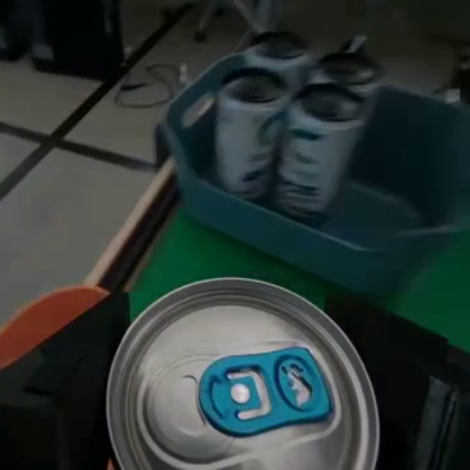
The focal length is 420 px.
[INFO] width (the white can located at (327, 109)) (cm): 5.4
[INFO] direct distance the blue bin located at (422, 176)–the white can located at (327, 109) (cm): 16.4
[INFO] est. length of the white can located at (327, 109) (cm): 11.8
[INFO] the white can located at (327, 109) vs the blue bin closest: white can
